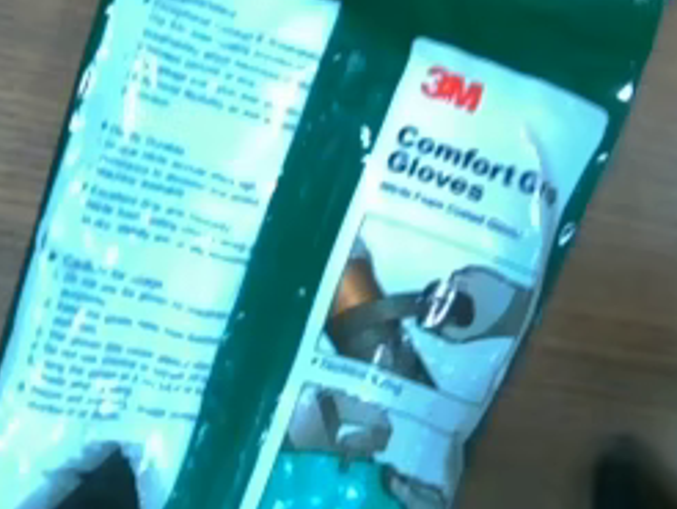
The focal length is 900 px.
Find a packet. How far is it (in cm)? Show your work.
Location: (370, 48)
Endpoints: (50, 176), (512, 356)
Size in pixels = √((512 − 50)² + (356 − 176)²) = 496 px
True size ≈ 12.6 cm
Distance = focal length × true size ÷ size in pixels = 900 × 12.6 ÷ 496 = 22.9 cm
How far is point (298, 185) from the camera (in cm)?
22.4
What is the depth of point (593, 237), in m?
0.26
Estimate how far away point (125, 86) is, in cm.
21.2
